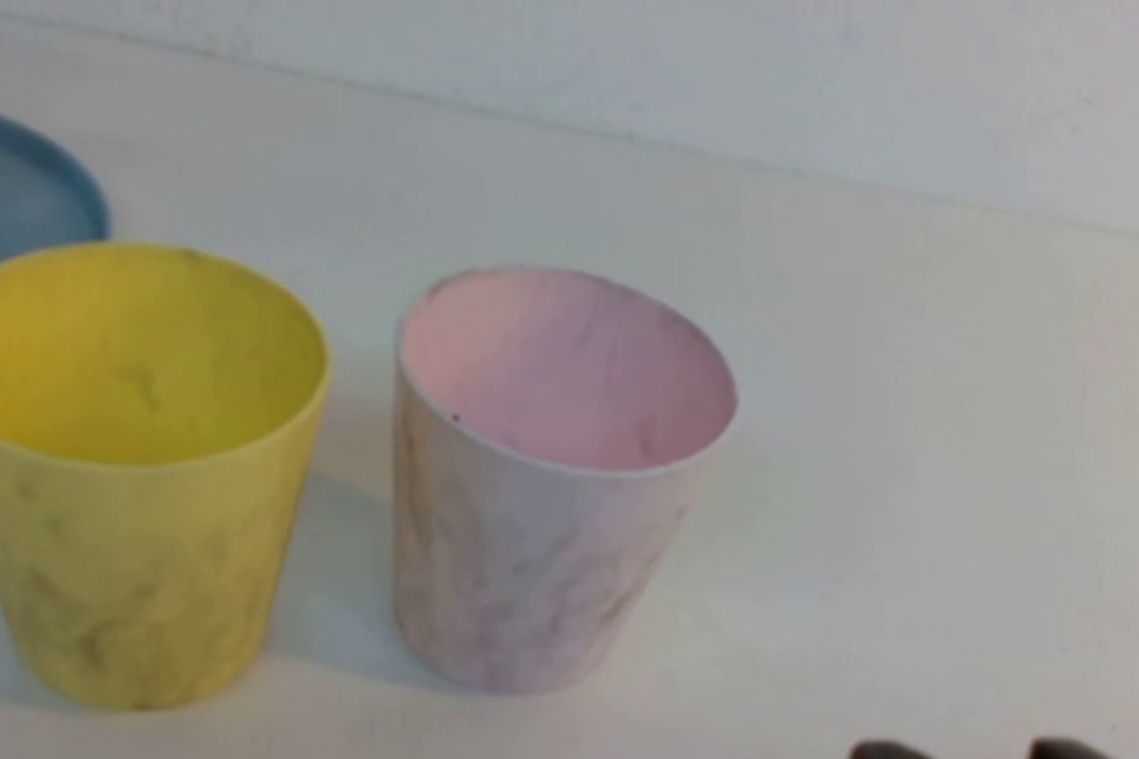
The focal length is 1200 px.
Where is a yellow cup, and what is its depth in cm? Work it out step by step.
Position in the image: (128, 393)
Edge pixels: (88, 245), (230, 681)
Size in pixels = √((230 - 88)² + (681 - 245)²) = 459 px
True size ≈ 10.3 cm
Distance from the camera = focal length × true size / size in pixels = 1200 × 10.3 / 459 = 26.9 cm
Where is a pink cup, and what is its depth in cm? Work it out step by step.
Position in the image: (566, 407)
Edge pixels: (553, 688), (571, 274)
Size in pixels = √((571 - 553)² + (688 - 274)²) = 414 px
True size ≈ 10.2 cm
Distance from the camera = focal length × true size / size in pixels = 1200 × 10.2 / 414 = 29.6 cm
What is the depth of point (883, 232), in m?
0.552
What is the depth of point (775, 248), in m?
0.521
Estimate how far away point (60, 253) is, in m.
0.257
